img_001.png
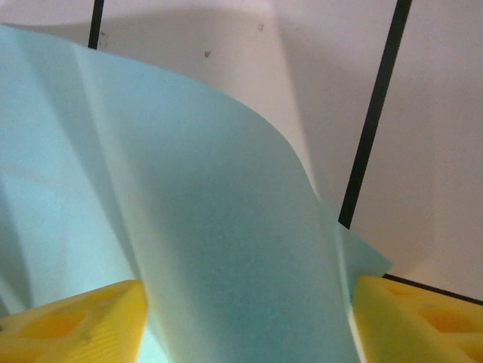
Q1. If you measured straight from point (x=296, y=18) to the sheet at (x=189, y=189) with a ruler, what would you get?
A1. 6.3 cm.

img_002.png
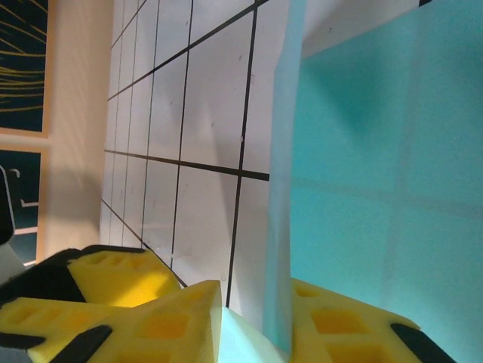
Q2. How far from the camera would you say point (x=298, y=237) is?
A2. 14.1 cm.

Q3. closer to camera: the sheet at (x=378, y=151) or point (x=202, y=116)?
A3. The sheet at (x=378, y=151).

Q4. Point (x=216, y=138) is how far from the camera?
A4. 21.0 cm.

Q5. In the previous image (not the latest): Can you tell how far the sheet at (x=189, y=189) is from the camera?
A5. 10.1 cm.

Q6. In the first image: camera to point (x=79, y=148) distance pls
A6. 11.2 cm.

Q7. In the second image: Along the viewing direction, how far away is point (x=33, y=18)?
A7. 58.1 cm.

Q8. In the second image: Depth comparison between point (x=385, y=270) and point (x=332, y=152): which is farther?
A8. Point (x=332, y=152).

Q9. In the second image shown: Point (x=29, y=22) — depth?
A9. 57.8 cm.

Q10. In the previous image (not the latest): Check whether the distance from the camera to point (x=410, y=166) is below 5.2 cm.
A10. Nope.

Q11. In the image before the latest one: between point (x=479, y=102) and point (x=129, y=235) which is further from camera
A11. Point (x=129, y=235).

